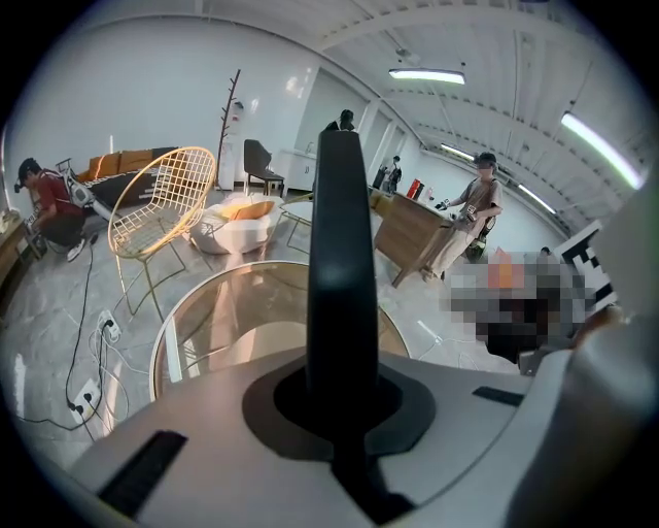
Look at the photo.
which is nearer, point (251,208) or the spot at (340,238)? The spot at (340,238).
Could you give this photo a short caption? Fisheye view of people in a bright, white-walled room
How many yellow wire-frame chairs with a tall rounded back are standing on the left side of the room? There is one yellow wire-frame chair on the left.
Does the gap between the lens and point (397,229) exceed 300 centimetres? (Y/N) N.
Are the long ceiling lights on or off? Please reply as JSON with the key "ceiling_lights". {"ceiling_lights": "on"}
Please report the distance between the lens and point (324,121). Approximately 241.5 centimetres.
